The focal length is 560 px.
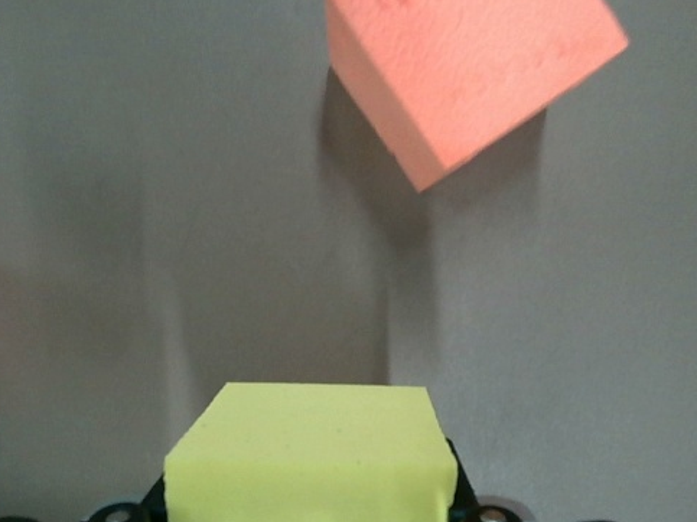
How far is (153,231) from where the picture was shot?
0.21 meters

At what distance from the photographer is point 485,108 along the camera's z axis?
0.15 meters

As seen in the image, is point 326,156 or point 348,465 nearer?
point 348,465

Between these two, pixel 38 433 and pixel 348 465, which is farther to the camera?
pixel 38 433

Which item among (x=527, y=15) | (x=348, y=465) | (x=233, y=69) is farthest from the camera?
(x=233, y=69)

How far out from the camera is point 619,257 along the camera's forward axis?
210 millimetres

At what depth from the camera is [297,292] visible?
0.690 feet

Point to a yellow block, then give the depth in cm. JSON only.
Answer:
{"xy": [308, 501], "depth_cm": 11.2}

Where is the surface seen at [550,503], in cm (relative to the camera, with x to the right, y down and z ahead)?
(7.8, 9.4, 21.1)

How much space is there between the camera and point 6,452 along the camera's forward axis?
21.3 centimetres

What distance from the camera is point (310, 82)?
0.686 feet

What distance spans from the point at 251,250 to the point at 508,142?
104 mm

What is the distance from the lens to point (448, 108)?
149 millimetres

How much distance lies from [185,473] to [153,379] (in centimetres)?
10.7

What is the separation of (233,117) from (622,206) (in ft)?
0.49

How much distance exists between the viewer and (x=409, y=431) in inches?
5.21

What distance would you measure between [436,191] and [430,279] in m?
0.03

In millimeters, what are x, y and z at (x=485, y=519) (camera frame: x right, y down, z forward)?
(28, 53, 111)
